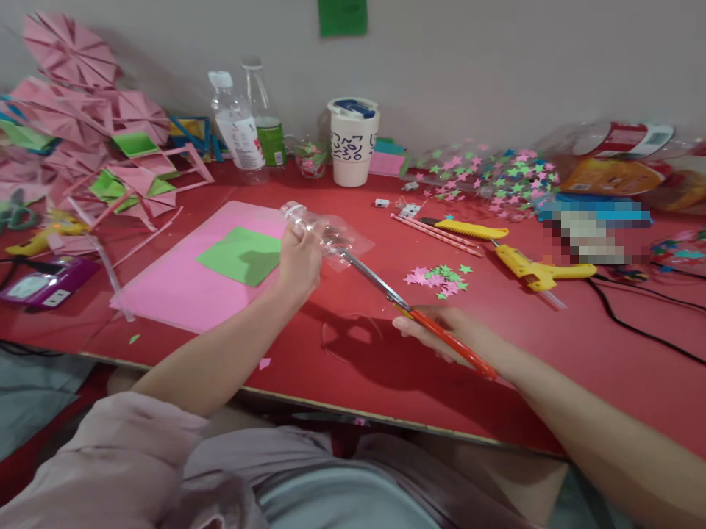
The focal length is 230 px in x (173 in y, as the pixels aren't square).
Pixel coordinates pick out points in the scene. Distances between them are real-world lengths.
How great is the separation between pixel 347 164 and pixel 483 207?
0.291 meters

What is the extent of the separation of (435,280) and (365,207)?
0.234 meters

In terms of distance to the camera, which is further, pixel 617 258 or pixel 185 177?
pixel 185 177

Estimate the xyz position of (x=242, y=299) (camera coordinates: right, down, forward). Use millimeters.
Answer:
(-158, 66, 318)

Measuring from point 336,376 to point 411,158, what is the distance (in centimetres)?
56.5

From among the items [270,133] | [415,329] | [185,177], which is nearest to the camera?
[415,329]

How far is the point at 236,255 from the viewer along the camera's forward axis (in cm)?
36.7

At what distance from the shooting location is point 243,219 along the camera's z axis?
424mm

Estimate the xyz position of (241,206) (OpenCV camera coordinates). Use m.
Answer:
(-0.224, -0.151, 0.446)

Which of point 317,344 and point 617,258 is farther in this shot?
point 617,258

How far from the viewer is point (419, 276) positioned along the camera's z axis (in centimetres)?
36.2

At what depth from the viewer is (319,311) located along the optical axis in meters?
0.316

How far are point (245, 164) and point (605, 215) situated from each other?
2.257 feet

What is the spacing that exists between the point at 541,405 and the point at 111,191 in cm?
61.6

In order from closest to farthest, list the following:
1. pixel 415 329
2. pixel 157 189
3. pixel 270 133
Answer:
pixel 415 329 < pixel 157 189 < pixel 270 133

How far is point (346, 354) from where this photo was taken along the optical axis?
28.3 cm

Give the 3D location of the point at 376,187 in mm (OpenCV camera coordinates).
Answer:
(49, -220, 511)

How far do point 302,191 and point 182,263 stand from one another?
0.294m

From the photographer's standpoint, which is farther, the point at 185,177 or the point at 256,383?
the point at 185,177

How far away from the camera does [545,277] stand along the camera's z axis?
0.358 m

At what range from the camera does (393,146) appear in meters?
0.493

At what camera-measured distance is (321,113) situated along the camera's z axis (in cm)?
45.8

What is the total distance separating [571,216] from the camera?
0.466m
